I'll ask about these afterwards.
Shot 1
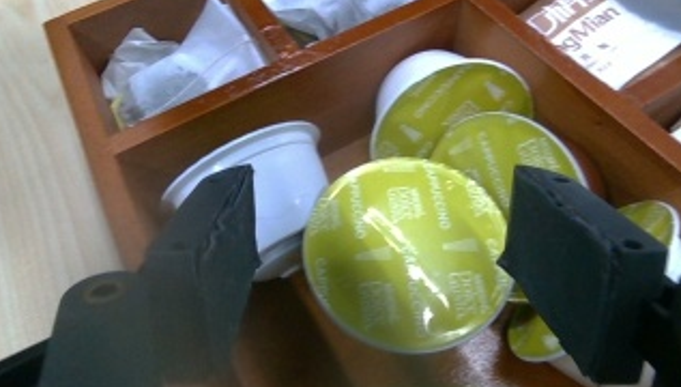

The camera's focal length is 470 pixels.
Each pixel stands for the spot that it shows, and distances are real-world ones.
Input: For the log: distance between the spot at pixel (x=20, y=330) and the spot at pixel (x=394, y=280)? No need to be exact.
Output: 5 in.
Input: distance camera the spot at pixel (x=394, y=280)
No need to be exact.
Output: 5 in.
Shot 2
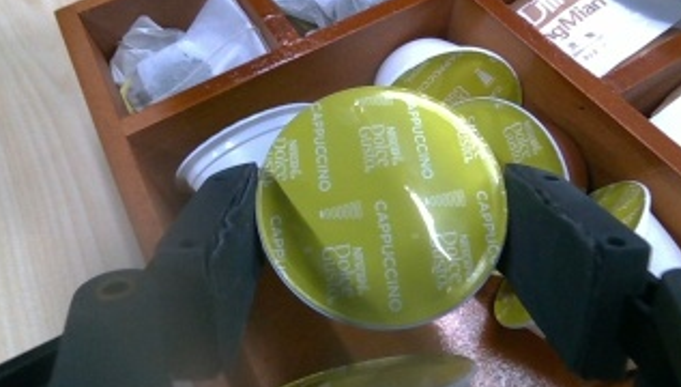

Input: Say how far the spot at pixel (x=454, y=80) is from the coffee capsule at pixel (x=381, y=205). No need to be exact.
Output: 3 in.
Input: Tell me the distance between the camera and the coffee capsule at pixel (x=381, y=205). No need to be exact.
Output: 3 in.
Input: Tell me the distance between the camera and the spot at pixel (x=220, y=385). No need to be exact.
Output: 4 in.
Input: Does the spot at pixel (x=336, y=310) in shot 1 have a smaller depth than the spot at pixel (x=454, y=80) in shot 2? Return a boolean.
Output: True
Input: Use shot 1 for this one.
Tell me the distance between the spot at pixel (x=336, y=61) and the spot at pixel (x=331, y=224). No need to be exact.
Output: 2 in.
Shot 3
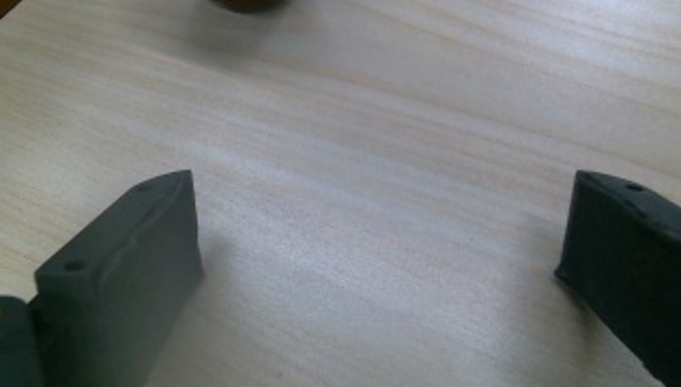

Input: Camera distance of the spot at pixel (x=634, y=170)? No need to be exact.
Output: 4 in.
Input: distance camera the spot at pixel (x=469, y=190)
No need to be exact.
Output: 4 in.
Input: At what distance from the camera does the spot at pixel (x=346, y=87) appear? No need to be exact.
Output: 5 in.
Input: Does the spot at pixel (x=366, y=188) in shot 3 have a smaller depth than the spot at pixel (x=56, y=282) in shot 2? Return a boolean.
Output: True
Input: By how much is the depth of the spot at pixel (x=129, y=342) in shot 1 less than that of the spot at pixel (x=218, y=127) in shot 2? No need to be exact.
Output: 4 in.
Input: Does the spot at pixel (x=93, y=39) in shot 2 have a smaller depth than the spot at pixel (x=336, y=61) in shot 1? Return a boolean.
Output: False
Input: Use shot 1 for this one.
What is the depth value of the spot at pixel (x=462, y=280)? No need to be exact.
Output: 5 in.
